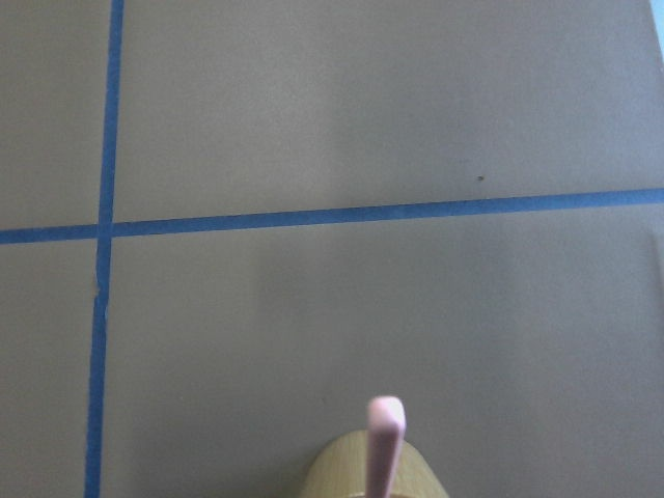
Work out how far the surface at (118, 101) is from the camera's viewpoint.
14 inches

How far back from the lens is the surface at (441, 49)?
14 inches

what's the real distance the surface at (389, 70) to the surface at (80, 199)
9 inches

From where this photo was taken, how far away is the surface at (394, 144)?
13 inches

